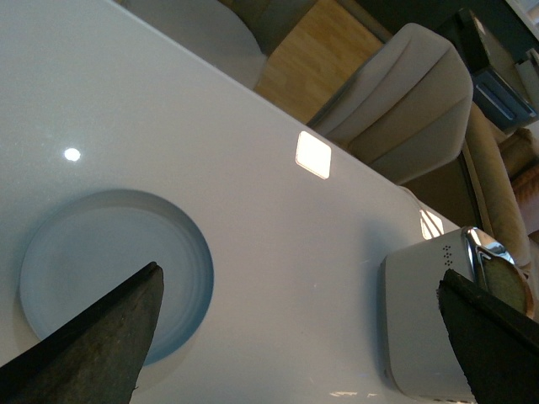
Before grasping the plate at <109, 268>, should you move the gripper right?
No
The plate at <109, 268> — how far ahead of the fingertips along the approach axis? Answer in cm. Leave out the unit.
20.6
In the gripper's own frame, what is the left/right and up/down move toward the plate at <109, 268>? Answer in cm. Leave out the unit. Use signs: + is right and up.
(-18.3, -17.3)
